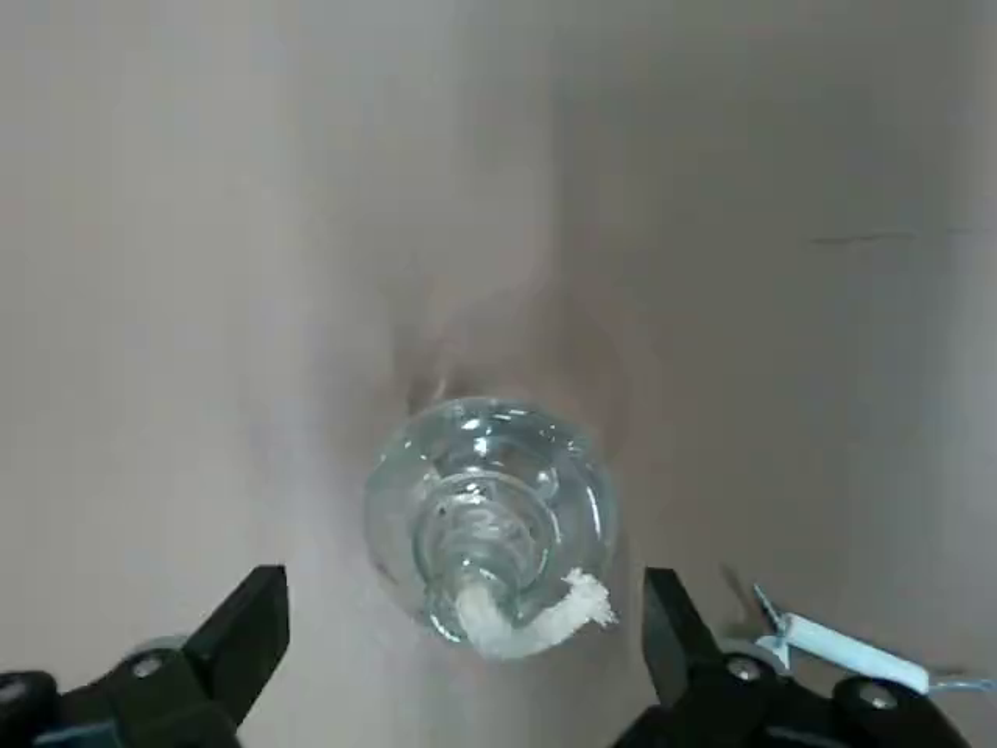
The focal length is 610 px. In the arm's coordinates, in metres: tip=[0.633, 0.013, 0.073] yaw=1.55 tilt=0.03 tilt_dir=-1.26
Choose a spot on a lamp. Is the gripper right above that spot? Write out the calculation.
Lamp: at (491, 521)
Spot straight below the gripper: (474, 554)
Gap right in the picture ≈ 0.004 m
Gap up in the picture ≈ 0.004 m
Picture right, in the arm's axes = (cos(yaw), sin(yaw)) = (cos(1.55), sin(1.55)) = (0.021, 1.000)
Picture up, in the arm's axes = (-sin(yaw), cos(yaw)) = (-1.000, 0.021)
Move = gap right * picture right + gap up * picture up = 0.004 * (0.021, 1.000) + 0.004 * (-1.000, 0.021) = (-0.004, 0.004) m
Target = tip + move = (0.633, 0.013) + (-0.004, 0.004) = (0.629, 0.017) m
Length of the move = sqrt((-0.004)^2 + 0.004^2) = 0.006 m
Lined up (within 0.02 m)? 0.006 < 0.02, so yes
